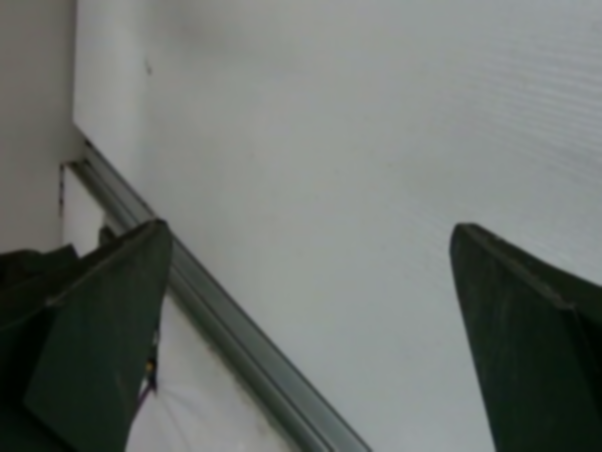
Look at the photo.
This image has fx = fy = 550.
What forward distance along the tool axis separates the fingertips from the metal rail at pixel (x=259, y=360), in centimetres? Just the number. 7.1
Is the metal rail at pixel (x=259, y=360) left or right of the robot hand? left
